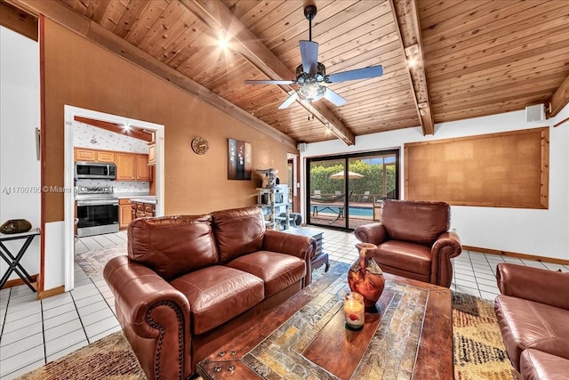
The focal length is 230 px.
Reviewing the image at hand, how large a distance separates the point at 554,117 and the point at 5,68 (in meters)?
7.25

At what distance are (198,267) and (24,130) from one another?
9.22 ft

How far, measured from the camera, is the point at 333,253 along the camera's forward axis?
399cm

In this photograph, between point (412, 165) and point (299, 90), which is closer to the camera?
point (299, 90)

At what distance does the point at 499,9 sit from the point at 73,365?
4.62 metres

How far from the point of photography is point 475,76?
309 centimetres

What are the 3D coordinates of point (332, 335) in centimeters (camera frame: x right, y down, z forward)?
(24, 75, 116)

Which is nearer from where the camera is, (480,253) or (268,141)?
(480,253)

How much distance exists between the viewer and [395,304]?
4.78ft

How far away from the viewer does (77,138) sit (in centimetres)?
524

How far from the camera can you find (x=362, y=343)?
111 cm

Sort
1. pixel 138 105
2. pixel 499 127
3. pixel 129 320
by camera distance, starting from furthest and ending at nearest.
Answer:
pixel 499 127
pixel 138 105
pixel 129 320

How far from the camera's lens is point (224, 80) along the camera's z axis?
3.66 m

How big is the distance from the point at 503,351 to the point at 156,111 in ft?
14.8

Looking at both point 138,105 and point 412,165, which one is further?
point 412,165

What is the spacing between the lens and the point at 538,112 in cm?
344

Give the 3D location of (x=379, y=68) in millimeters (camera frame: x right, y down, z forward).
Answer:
(883, -1135, 2107)

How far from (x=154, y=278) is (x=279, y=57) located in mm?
2943

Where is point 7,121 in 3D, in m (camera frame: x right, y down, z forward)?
(-3.17, -0.78, 2.59)

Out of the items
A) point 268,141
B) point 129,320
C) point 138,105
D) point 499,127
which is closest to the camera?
point 129,320

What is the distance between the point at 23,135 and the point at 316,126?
15.5 feet

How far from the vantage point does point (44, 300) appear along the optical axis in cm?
238

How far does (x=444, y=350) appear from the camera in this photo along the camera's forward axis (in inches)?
41.2
